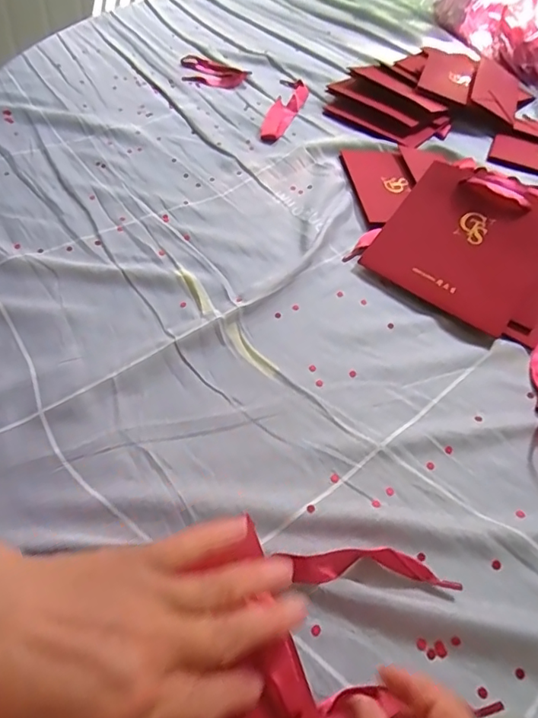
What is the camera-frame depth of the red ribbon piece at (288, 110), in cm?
70.0
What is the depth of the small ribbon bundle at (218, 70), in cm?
75.3
